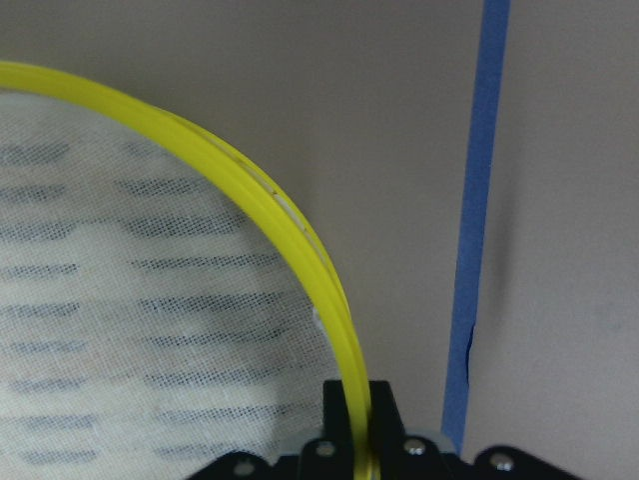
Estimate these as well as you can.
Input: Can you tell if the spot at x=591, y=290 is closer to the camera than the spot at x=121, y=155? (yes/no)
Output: No
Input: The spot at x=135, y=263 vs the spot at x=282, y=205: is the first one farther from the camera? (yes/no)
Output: Yes
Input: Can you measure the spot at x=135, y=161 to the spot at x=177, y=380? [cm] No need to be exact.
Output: 8 cm
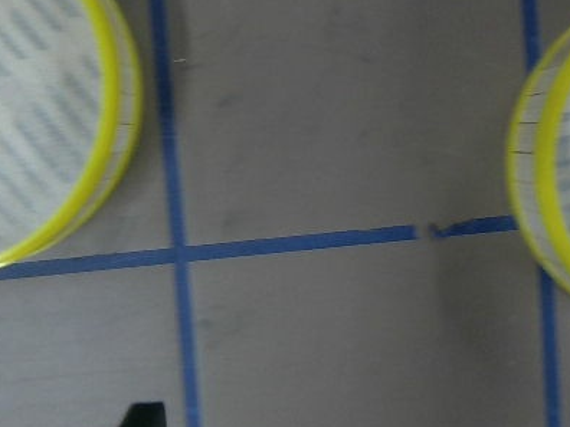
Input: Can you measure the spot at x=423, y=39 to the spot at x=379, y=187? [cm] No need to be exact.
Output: 10 cm
